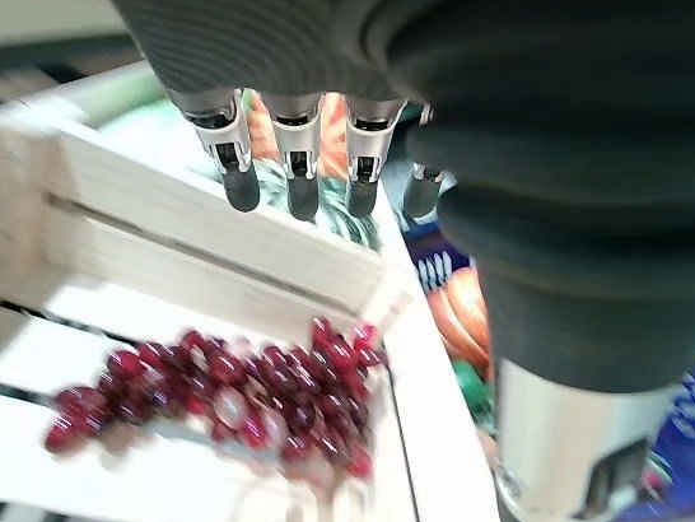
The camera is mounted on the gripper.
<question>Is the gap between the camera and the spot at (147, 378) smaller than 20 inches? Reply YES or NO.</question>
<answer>YES</answer>
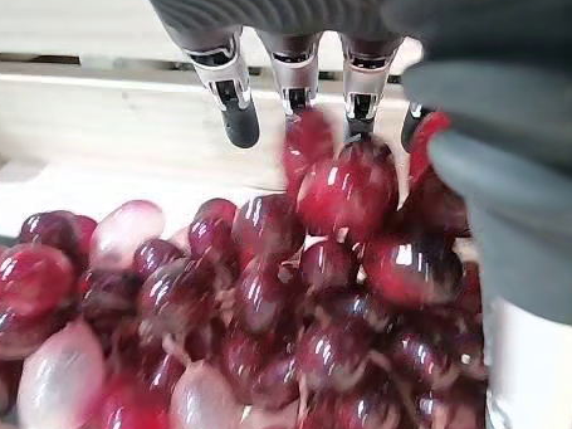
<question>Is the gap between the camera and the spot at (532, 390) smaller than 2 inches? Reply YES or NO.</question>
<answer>NO</answer>
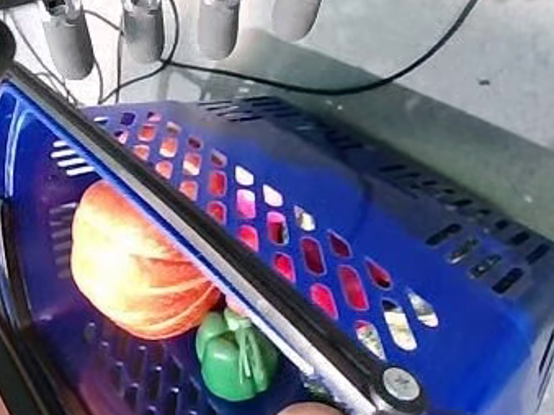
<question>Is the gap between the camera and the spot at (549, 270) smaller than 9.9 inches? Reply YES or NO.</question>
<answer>NO</answer>
